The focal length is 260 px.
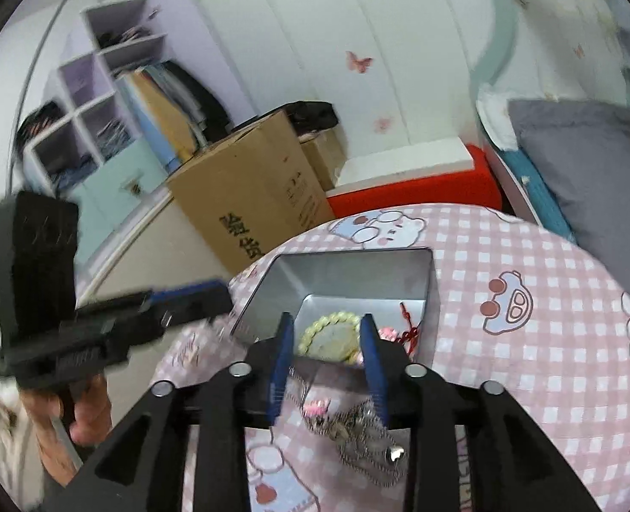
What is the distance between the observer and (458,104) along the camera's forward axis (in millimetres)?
973

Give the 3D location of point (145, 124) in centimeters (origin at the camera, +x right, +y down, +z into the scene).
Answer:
(-73.3, -56.0, 85.5)

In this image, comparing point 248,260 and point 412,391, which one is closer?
point 412,391

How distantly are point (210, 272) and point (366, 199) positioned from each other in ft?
2.439

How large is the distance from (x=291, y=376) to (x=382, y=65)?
1278mm

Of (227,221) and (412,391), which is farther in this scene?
(227,221)

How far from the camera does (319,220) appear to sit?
3.426 feet

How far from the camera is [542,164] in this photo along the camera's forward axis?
1.848 feet

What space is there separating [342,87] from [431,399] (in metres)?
1.345

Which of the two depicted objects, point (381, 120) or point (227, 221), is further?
point (381, 120)

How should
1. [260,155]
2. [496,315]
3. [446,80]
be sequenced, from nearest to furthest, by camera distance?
[496,315]
[260,155]
[446,80]

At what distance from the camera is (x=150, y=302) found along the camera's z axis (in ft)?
0.381

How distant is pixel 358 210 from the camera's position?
1.151m

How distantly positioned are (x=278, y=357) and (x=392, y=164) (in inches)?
46.57

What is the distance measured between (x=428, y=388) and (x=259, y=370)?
54 millimetres

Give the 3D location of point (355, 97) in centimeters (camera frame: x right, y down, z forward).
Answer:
(19.0, -77.6, 111.7)

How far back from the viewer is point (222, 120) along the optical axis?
118.2cm

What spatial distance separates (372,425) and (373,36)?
4.376 feet

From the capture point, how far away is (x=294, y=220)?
34.92 inches

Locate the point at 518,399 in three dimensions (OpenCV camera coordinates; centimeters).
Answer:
(13.8, 9.9, 12.0)

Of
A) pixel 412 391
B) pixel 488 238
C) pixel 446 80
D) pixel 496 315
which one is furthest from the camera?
pixel 446 80

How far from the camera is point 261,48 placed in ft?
3.306

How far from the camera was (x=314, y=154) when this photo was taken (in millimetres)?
1063
